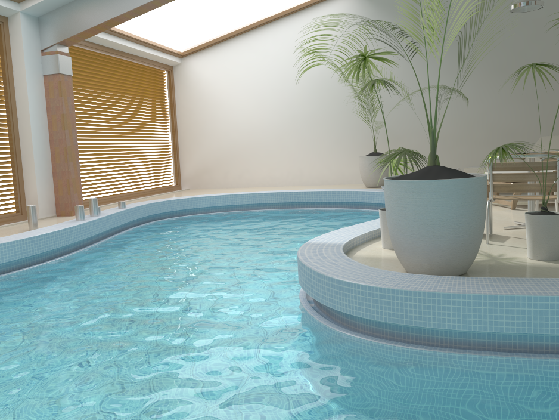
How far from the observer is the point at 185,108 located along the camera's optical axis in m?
12.8

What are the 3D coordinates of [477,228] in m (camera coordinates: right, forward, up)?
(1.24, 3.34, -0.11)

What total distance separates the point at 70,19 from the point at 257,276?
544 centimetres

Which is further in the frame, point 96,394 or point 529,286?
point 529,286

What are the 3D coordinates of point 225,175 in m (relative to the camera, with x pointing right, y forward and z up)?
(-1.31, 12.77, 0.83)

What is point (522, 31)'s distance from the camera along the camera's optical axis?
10.7 metres

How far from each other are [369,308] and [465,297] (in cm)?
54

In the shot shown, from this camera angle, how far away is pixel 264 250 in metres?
6.00

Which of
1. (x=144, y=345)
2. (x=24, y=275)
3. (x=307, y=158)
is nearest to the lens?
(x=144, y=345)

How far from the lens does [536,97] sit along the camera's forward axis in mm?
10798

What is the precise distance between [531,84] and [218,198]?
22.1ft

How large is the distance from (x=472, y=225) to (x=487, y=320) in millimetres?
721

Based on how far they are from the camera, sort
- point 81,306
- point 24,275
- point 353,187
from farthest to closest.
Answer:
point 353,187 > point 24,275 > point 81,306

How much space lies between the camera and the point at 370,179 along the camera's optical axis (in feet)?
35.1

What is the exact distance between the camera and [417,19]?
3333mm

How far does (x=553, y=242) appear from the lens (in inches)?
147

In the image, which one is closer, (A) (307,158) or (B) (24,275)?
(B) (24,275)

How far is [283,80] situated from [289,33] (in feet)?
3.45

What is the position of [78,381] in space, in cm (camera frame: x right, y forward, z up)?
(-104, 272, -88)

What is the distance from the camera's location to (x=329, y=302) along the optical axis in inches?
131

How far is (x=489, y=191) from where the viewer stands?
14.8 ft

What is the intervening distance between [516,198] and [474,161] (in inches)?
281

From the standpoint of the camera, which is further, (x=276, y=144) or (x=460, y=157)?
(x=276, y=144)
